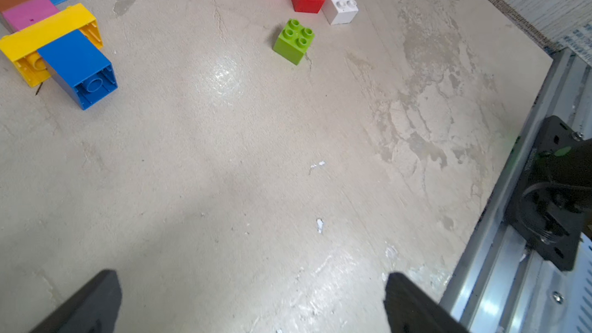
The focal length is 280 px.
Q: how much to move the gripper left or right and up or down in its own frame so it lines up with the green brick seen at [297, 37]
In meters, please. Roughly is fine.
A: right by 0.04 m, up by 0.04 m
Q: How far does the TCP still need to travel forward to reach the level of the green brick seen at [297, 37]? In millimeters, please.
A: about 226 mm
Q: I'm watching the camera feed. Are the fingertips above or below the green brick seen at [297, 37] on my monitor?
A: below
